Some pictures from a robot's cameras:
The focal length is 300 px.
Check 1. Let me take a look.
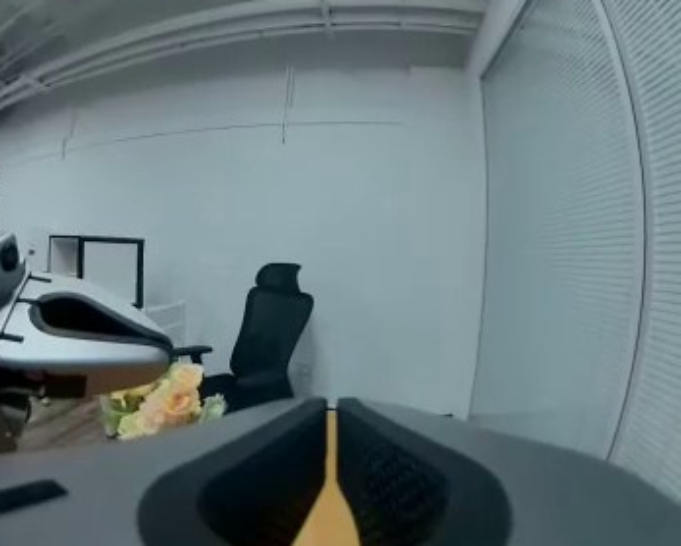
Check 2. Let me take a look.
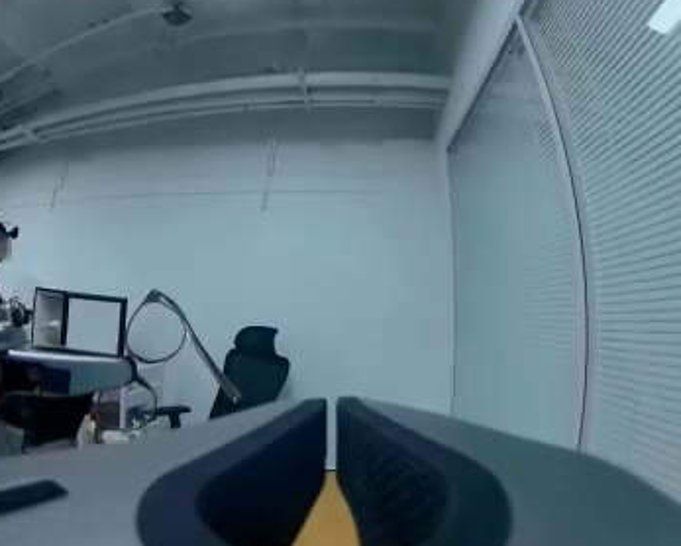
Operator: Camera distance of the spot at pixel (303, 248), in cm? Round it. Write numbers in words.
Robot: two hundred thirteen centimetres
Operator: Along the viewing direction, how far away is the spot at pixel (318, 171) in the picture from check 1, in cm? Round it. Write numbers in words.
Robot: one hundred ninety-seven centimetres
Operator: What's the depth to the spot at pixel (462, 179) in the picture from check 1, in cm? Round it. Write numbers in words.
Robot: one hundred eighty-five centimetres
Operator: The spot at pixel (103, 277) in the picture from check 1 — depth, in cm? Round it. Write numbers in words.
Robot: one hundred fifty-three centimetres
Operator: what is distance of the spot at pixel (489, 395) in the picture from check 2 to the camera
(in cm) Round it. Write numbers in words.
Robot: one hundred twenty-three centimetres
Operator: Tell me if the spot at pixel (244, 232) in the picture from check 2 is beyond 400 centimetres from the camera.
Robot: no
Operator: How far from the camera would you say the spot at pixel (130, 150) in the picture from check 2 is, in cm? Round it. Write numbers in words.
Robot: two hundred thirty-five centimetres
